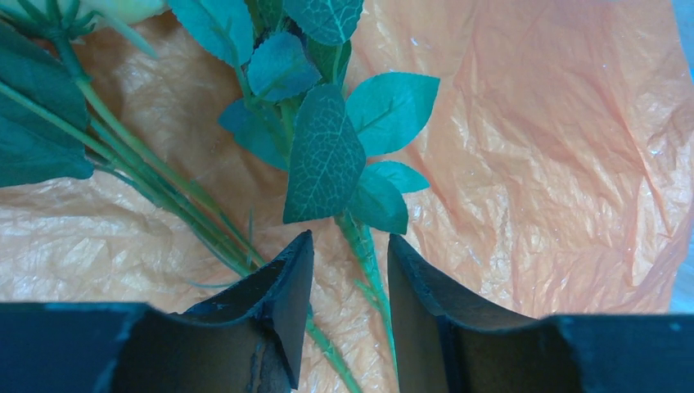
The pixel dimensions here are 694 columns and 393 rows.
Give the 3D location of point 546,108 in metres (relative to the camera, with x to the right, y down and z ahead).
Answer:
(0.134, -0.063, 0.244)

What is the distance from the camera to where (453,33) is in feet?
0.668

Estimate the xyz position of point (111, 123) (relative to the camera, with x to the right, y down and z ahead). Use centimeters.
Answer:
(-7.6, -2.4, 11.1)

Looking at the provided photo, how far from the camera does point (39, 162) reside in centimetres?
10.8

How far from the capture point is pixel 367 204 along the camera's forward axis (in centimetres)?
12.3

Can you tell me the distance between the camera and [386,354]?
8.17 inches

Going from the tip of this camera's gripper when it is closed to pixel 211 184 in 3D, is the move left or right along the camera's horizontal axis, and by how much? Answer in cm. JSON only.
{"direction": "left", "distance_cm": 5.8}

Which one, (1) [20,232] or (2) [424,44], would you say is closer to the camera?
(1) [20,232]

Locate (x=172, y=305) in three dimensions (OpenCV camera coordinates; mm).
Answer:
(-77, 45, 150)

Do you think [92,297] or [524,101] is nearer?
[92,297]

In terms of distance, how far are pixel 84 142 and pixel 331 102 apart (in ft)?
0.251

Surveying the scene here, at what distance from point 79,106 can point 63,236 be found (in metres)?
0.058

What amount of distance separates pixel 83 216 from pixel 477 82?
21.1 cm

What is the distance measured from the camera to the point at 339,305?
189mm

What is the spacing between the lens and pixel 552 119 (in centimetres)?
24.6

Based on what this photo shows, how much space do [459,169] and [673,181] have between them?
194mm

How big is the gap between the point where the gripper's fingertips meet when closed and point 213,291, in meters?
0.065

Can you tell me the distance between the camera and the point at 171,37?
0.136 metres

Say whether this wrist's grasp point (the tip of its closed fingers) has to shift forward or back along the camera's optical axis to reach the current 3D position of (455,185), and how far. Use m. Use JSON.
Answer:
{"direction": "forward", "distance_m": 0.065}

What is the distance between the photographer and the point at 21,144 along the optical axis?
0.103 meters

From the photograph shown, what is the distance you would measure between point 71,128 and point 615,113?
33.5 cm

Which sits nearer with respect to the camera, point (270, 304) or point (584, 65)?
point (270, 304)

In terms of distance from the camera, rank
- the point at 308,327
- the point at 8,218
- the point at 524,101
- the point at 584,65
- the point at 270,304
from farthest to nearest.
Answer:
the point at 584,65 → the point at 524,101 → the point at 308,327 → the point at 8,218 → the point at 270,304

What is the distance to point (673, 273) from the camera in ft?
1.005

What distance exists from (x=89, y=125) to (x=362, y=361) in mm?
171

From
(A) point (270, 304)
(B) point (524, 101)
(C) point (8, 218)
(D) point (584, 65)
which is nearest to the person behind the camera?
(A) point (270, 304)

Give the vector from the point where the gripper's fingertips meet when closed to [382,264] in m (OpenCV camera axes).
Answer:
(0.018, 0.018, 0.047)
